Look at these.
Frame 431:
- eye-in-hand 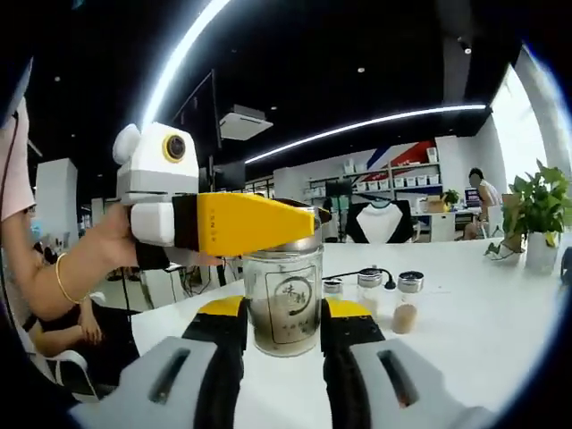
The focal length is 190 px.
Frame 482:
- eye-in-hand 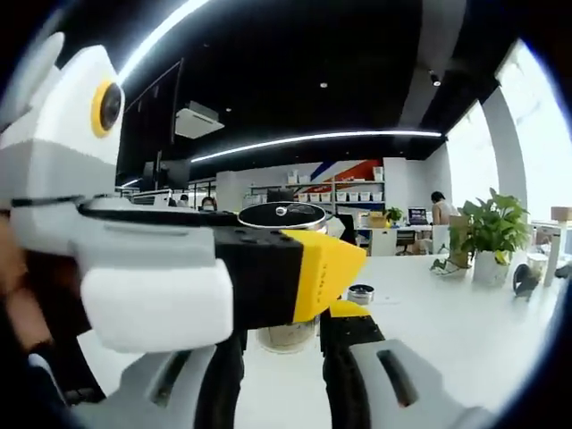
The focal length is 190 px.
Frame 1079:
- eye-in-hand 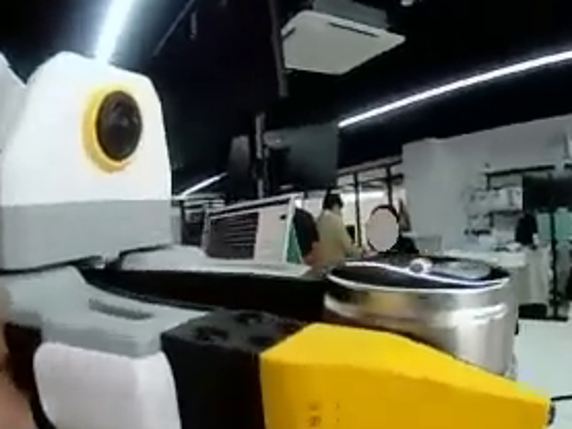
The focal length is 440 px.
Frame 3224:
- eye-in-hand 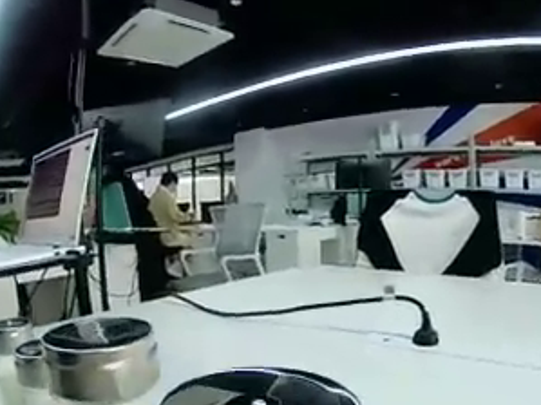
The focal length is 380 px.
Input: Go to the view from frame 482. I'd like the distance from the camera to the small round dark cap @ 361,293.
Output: 0.311 meters
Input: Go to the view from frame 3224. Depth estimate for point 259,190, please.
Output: 5.946 meters
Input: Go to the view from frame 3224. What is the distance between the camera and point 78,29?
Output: 0.568 meters
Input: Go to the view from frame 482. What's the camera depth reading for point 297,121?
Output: 3.438 meters
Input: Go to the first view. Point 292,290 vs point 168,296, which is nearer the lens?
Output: point 292,290
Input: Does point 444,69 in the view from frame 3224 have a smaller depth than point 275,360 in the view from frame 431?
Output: no
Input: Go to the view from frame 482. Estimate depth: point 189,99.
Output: 2.365 meters
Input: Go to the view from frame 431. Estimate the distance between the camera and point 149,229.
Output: 0.076 meters
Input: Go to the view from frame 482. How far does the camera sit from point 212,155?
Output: 4.750 meters
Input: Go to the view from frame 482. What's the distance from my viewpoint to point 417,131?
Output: 2.907 meters
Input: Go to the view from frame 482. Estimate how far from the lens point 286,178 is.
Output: 5.428 meters
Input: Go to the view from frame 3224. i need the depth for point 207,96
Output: 5.165 meters
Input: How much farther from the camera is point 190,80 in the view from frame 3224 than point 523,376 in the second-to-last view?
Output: 4.085 meters
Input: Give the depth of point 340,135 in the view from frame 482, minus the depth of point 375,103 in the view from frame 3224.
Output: -1.989 meters
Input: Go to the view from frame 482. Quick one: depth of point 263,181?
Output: 5.625 meters
